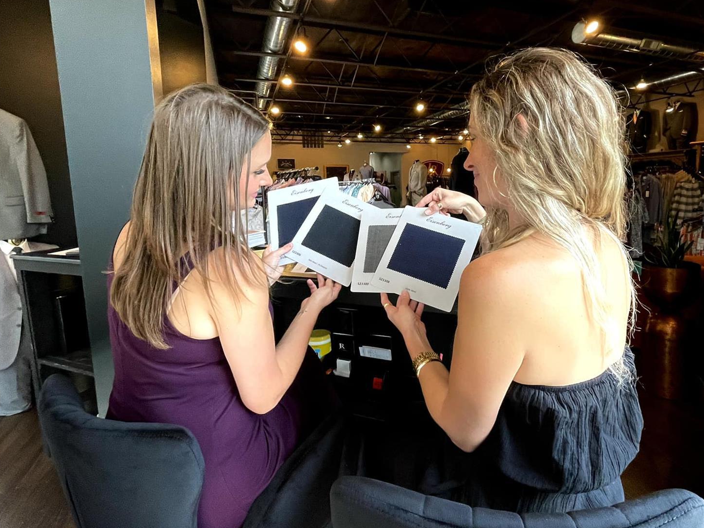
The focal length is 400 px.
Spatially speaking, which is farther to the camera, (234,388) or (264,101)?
(264,101)

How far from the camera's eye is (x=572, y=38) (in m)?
5.13

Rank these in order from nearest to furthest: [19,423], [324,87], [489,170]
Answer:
[489,170]
[19,423]
[324,87]

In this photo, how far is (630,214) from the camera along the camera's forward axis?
387cm

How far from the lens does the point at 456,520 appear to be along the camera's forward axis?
0.49m

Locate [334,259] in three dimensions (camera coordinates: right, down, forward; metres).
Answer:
(-0.04, -0.02, 1.12)

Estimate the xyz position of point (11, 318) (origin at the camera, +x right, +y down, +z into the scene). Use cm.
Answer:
(-206, 31, 276)

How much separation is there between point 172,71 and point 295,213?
316 centimetres

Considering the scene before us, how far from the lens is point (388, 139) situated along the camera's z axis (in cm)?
1958

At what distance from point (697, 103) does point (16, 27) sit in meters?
13.8

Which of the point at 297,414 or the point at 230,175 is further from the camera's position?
the point at 297,414

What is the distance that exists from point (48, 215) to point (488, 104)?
2941 mm

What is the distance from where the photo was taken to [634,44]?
5676 mm

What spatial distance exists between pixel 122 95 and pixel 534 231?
1.63 m

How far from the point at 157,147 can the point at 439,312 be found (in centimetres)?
90

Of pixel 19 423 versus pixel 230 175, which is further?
pixel 19 423

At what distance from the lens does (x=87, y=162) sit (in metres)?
1.66

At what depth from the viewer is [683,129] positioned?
7.50 meters

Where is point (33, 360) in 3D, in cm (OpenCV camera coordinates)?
(-153, 46, 220)

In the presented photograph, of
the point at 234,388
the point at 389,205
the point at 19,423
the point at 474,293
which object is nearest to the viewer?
the point at 474,293

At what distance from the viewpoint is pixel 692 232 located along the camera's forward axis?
435cm

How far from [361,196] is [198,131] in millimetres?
455

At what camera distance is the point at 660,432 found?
83.8 inches
